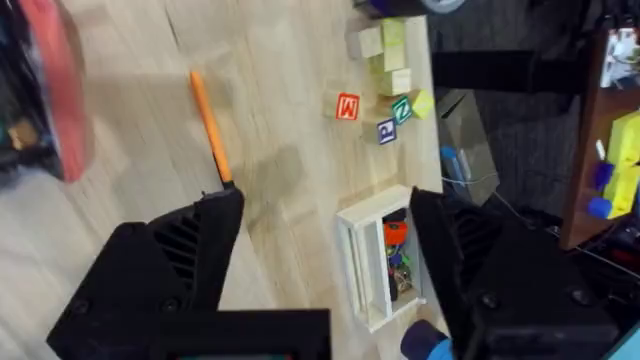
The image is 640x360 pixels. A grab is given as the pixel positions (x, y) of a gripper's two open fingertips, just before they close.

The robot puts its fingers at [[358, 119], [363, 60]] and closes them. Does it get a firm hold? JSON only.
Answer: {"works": false, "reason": "misses"}

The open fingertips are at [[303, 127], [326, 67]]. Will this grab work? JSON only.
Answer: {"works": false, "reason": "slips"}

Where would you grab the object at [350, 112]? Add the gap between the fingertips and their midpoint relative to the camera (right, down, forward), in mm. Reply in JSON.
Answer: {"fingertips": [[324, 83], [345, 127]], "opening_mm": 62, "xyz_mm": [13, -82, 432]}

